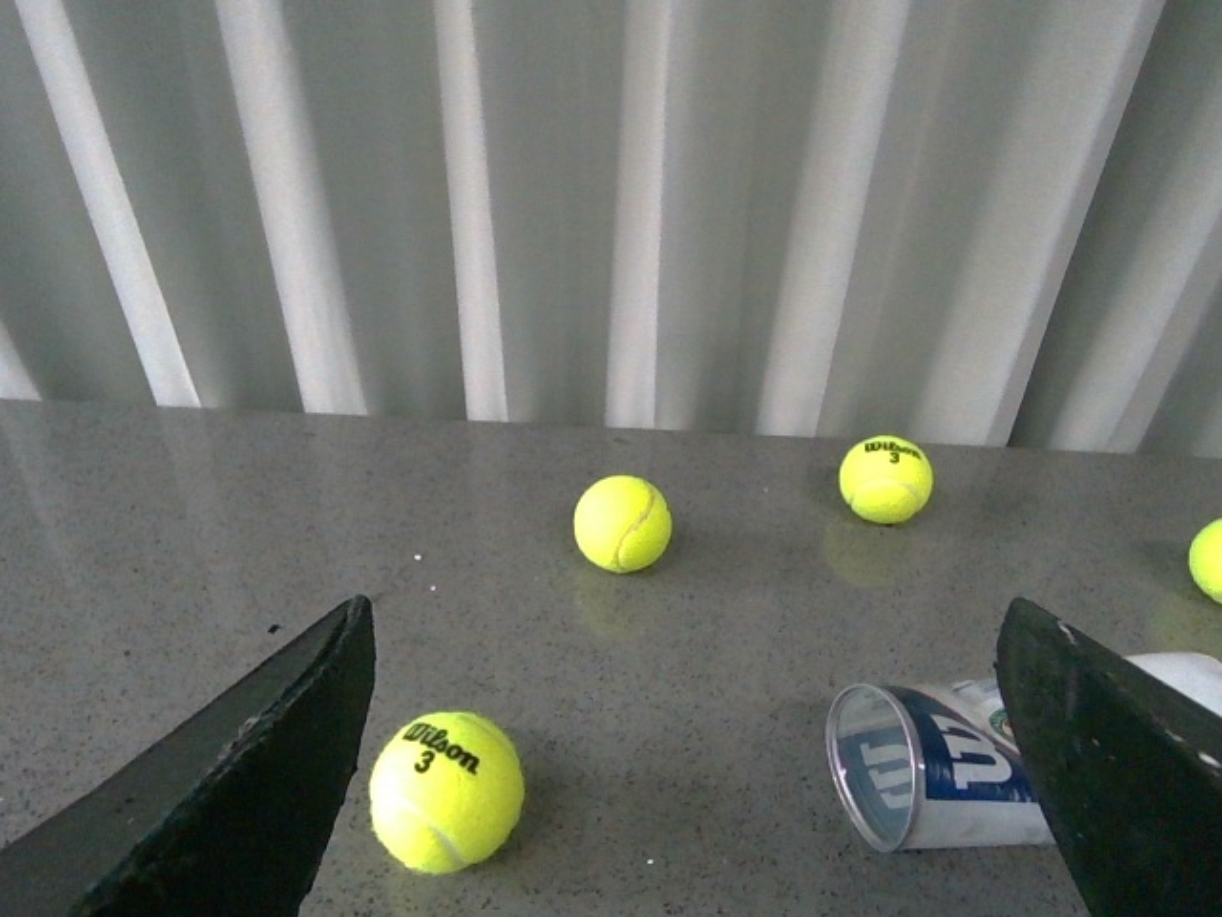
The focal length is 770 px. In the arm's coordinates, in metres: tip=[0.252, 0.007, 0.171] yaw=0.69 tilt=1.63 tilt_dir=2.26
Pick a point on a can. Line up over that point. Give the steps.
Can: at (938, 767)
Spot straight below the gripper: below the picture
Error right in the picture ≈ 0.134 m
Error up in the picture ≈ 0.146 m
Picture right, in the arm's axes = (cos(yaw), sin(yaw)) = (cos(0.69), sin(0.69)) = (0.771, 0.637)
Picture up, in the arm's axes = (-sin(yaw), cos(yaw)) = (-0.637, 0.771)
Move = error right * picture right + error up * picture up = 0.134 * (0.771, 0.637) + 0.146 * (-0.637, 0.771) = (0.010, 0.198) m
Goal = tip + move = (0.252, 0.007) + (0.010, 0.198) = (0.262, 0.205) m
Length of the move = sqrt(0.010^2 + 0.198^2) = 0.198 m
Lined up before moving (within 0.02 m)? 0.198 >= 0.02, so no
